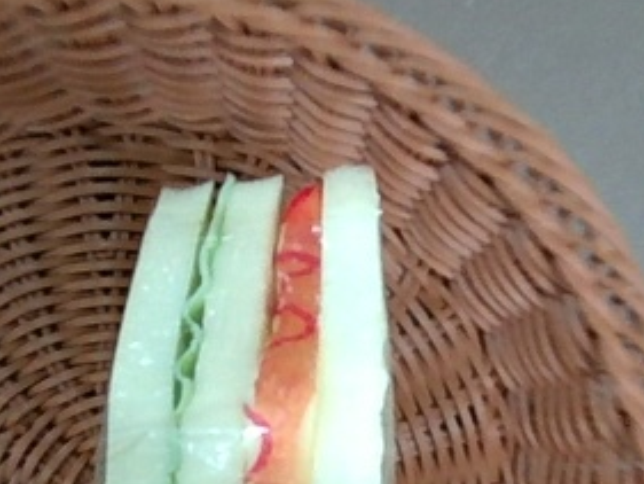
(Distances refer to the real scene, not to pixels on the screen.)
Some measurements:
Euclidean distance the point at (147, 237) to the point at (386, 379) = 4.8 centimeters
the point at (597, 361)–the point at (386, 30) distance = 9.3 centimeters
the point at (459, 324) to the point at (415, 37) depth separation = 4.2 centimeters
the point at (597, 361) or the point at (386, 379) nearer camera = the point at (386, 379)
the point at (477, 439) farther than the point at (147, 237) by = 9.7 centimeters
